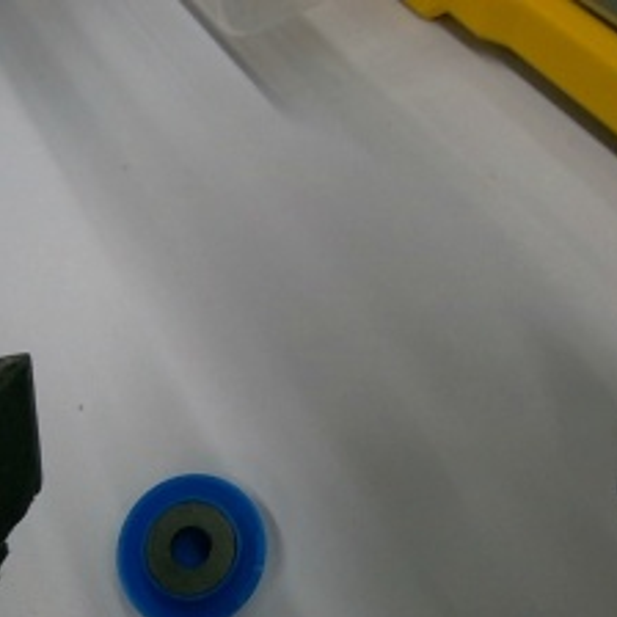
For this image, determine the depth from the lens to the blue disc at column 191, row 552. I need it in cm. Estimated at 11.8cm.
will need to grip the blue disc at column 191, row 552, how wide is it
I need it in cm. I'd say 2.9cm.
